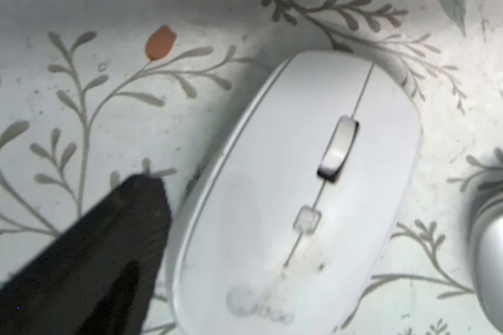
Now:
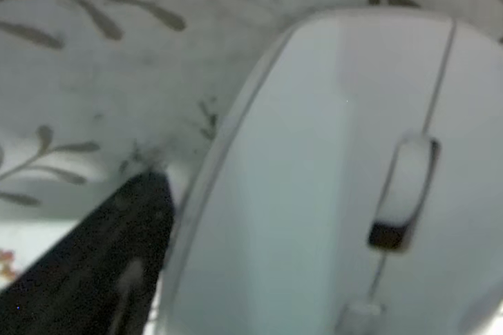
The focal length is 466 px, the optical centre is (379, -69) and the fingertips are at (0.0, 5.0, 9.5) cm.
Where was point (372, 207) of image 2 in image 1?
[320, 155]
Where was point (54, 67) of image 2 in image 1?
[157, 118]
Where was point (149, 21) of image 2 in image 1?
[212, 85]
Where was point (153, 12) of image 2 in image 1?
[214, 80]
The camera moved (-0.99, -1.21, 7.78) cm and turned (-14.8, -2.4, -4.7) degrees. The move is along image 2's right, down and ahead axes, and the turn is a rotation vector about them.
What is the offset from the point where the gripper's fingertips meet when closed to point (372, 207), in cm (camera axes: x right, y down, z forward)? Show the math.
Same point in image 1: (320, 155)
Lens distortion: small
Without the rotation = (320, 155) rotated by (14.8, 2.4, 4.7) degrees = (332, 16)
Parallax in y = 16 - 207 = -191 px
Pixels from centre = 16 - (-69) = 85 px
Depth = (focal length * move down - pixels from centre * move ahead) / parallax = (466 * (-1.21) - 85 * 7.78) / (-191) = (-563.86 - 661.3) / (-191) = -1225.16 / (-191) = 6.4 cm
Right of the camera ≈ -0.1 cm
Down from the camera ≈ 3.5 cm
Offset = (right, down, depth) - fingertips = (-0.1, 3.5, 6.4) - (0.0, 5.0, 9.5) = (-0.1, -1.5, -3.1) cm
Would closing now pinch that exact spot? no
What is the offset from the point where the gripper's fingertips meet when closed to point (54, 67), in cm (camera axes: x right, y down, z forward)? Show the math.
Same point in image 1: (157, 118)
Lens distortion: small
Without the rotation = (157, 118) rotated by (14.8, 2.4, 4.7) degrees = (184, -29)
Parallax in x = 184 - 54 = 130 px
Pixels from centre = 184 - 379 = -195 px
Depth = (focal length * move right - pixels from centre * move ahead) / parallax = (466 * (-0.99) - (-195) * 7.78) / 130 = (-461.34 - (-1517.1)) / 130 = 1055.76 / 130 = 8.1 cm
Right of the camera ≈ -5.7 cm
Down from the camera ≈ 2.2 cm
Offset = (right, down, depth) - fingertips = (-5.7, 2.2, 8.1) - (0.0, 5.0, 9.5) = (-5.7, -2.8, -1.4) cm
Would closing now pinch that exact spot? no
